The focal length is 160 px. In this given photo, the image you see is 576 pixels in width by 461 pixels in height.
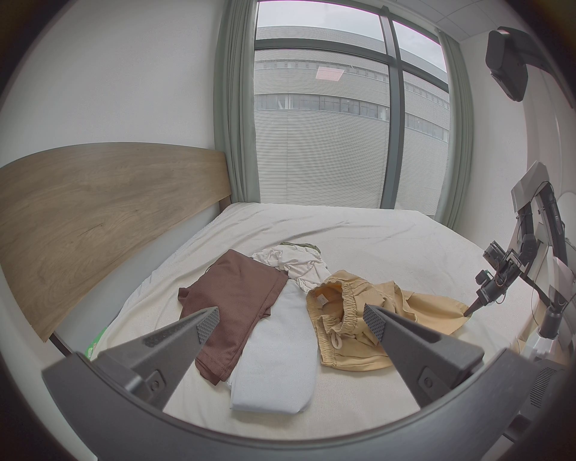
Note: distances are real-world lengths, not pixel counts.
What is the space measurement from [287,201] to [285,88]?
1112 millimetres

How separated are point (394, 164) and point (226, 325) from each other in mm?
1766

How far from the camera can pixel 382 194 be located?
4.922 ft

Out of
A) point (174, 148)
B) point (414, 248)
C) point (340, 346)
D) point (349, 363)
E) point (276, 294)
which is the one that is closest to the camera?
point (349, 363)

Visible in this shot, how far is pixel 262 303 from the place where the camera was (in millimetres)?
352

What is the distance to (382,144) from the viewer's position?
4.297 feet

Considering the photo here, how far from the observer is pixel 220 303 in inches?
12.57

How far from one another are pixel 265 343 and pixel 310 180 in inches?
55.58

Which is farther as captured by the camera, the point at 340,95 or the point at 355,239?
the point at 340,95

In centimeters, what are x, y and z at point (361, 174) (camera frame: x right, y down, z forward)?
(75.2, -55.8, 143.3)

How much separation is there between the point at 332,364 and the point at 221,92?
1758 mm

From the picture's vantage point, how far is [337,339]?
29.4 centimetres

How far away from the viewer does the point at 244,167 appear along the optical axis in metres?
1.265

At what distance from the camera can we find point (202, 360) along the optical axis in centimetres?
21.8

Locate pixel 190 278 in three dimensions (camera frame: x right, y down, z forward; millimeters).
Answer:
(-336, 167, 471)

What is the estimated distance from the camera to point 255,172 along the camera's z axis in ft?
4.312

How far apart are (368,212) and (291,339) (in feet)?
4.060

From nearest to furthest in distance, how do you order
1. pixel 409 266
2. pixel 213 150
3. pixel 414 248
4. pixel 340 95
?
pixel 409 266 → pixel 414 248 → pixel 213 150 → pixel 340 95

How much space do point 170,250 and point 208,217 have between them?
0.503 meters

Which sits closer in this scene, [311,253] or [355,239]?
[311,253]

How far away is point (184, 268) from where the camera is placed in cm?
50.7

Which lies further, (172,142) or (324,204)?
(324,204)

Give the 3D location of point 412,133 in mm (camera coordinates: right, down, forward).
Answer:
(1276, -985, 1147)
